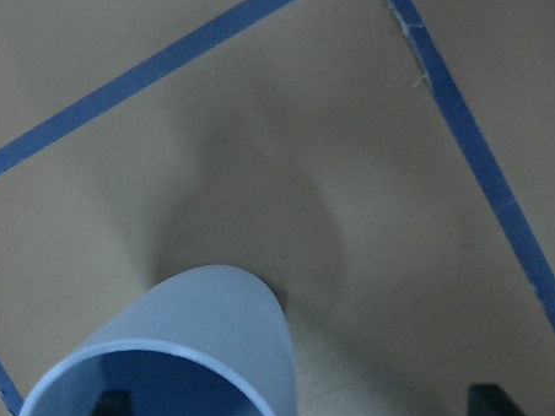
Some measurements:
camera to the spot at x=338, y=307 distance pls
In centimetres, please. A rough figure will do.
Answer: 24
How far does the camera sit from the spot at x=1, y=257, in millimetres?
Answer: 249
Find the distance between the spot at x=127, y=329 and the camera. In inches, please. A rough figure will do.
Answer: 6
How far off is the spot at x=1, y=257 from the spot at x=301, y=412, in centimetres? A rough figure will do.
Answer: 15
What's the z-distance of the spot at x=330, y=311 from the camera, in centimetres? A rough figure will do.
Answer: 24
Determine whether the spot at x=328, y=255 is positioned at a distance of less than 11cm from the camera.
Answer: nope
